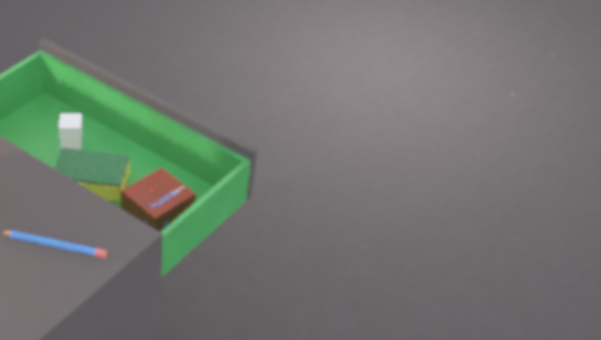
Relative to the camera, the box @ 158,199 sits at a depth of 1.28 metres.
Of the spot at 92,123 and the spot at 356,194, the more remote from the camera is the spot at 356,194.
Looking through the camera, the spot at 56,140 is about 1.42 metres away.
